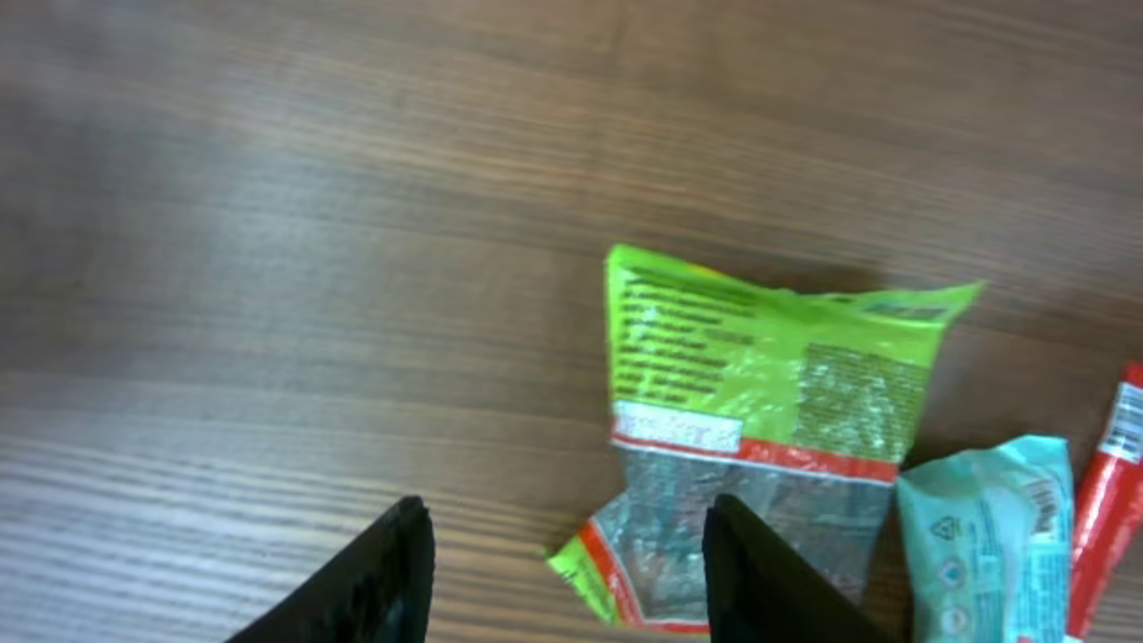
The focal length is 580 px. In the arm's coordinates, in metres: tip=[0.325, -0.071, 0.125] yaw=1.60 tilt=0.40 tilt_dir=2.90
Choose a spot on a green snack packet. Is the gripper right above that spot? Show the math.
Green snack packet: at (772, 377)
Spot straight below the gripper: (531, 382)
Error right in the picture ≈ 0.085 m
Error up in the picture ≈ 0.007 m
Picture right, in the arm's axes = (cos(yaw), sin(yaw)) = (cos(1.60), sin(1.60)) = (-0.029, 1.000)
Picture up, in the arm's axes = (-sin(yaw), cos(yaw)) = (-1.000, -0.029)
Move = error right · picture right + error up · picture up = 0.085 · (-0.029, 1.000) + 0.007 · (-1.000, -0.029) = (-0.009, 0.085) m
New position = tip + move = (0.325, -0.071) + (-0.009, 0.085) = (0.316, 0.014) m
Length of the move = √((-0.009)² + 0.085²) = 0.085 m
Lined up (within 0.02 m)? 0.085 ≥ 0.02, so no
